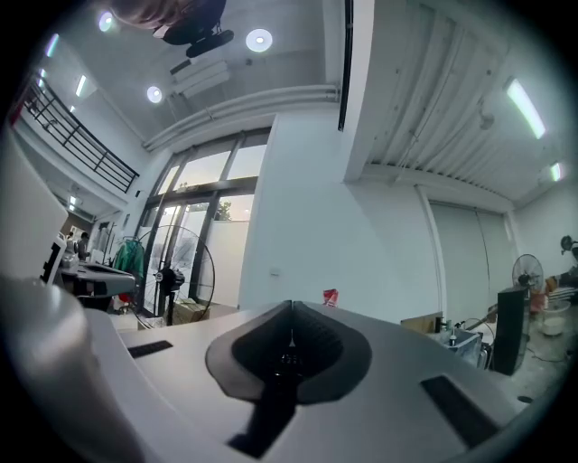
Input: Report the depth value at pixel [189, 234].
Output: Approximately 227.2 centimetres.
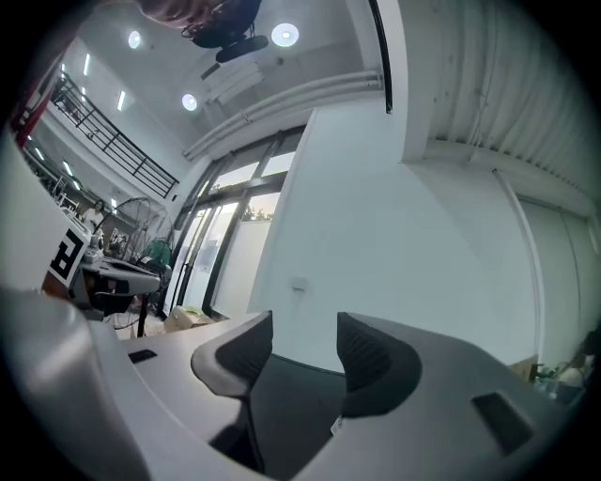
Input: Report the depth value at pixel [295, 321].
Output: Approximately 88.6 centimetres.
